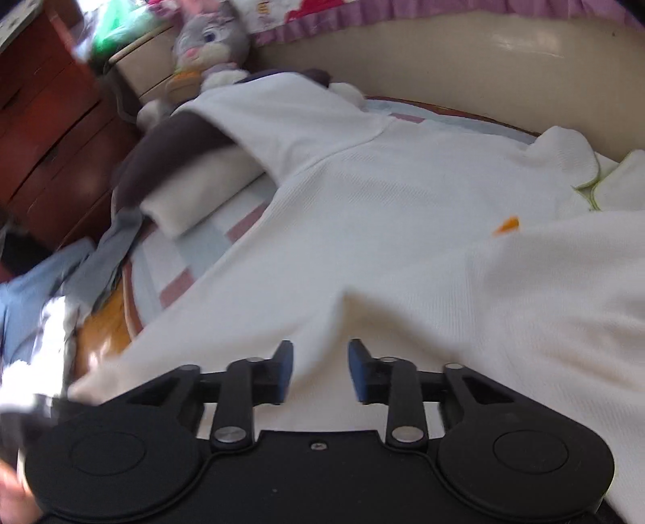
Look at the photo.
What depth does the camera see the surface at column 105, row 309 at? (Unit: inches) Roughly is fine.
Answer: 16 inches.
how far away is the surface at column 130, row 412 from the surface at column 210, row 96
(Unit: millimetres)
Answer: 418 millimetres.
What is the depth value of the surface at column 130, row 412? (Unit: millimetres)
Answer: 56 millimetres.
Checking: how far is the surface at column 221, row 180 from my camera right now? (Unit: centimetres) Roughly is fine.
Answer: 37 centimetres.
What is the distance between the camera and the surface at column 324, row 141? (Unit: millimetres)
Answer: 305 millimetres.
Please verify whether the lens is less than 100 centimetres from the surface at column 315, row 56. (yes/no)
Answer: Yes.
